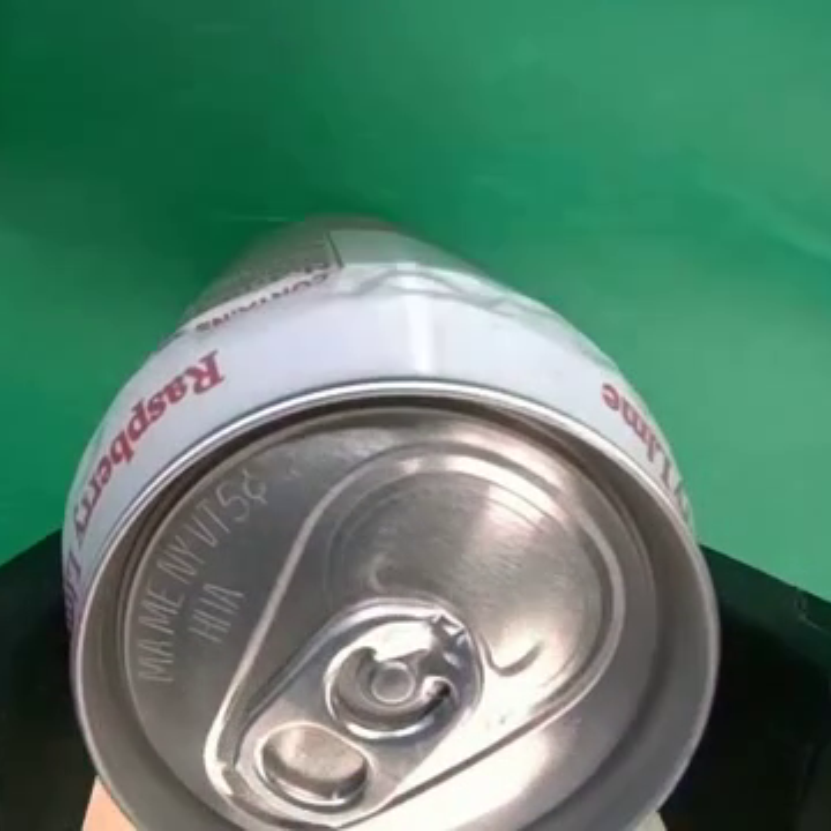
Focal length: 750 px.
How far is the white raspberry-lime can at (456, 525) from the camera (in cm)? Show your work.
Actual size ≈ 6.0 cm
Opposite edges: (65, 525), (691, 525)
Apparent size = 691 - 65 = 626 px
Distance from the camera = focal length × actual size / apparent size = 750 × 6.0 / 626 = 7.2 cm
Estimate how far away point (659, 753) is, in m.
0.076
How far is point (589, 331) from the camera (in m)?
0.201
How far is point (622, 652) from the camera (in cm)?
7.5
